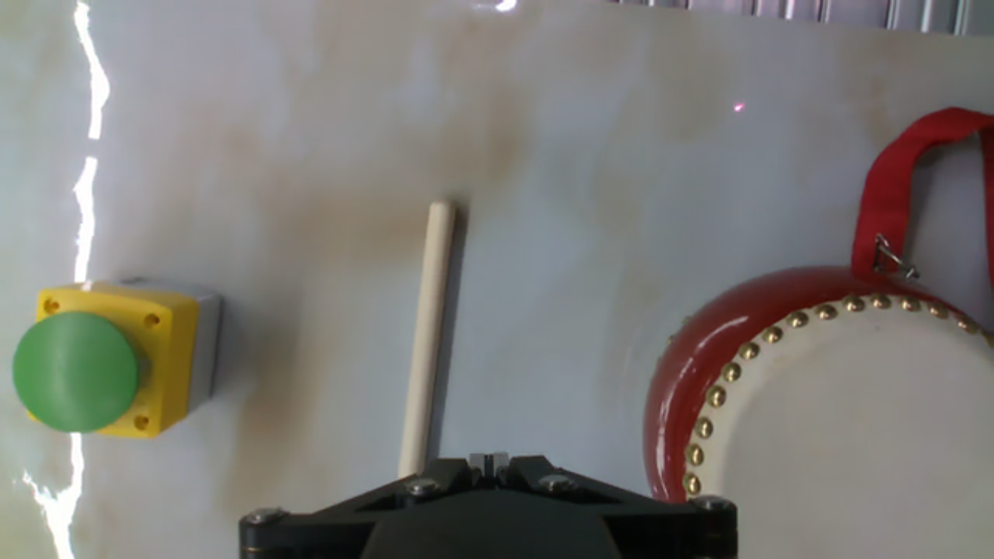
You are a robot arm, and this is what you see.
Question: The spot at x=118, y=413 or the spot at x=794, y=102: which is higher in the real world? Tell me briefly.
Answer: Of the spot at x=118, y=413 and the spot at x=794, y=102, the spot at x=118, y=413 is higher.

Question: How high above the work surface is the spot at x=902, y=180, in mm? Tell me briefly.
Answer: Relative to the work surface, the height of the spot at x=902, y=180 is 18 mm.

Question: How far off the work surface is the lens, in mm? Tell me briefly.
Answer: The lens's height over the work surface is 427 mm.

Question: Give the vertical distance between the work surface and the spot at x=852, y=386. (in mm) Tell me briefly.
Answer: The spot at x=852, y=386 is 114 mm above the work surface.

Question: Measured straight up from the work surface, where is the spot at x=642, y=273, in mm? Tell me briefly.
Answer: Relative to the work surface, the height of the spot at x=642, y=273 is 0 mm.

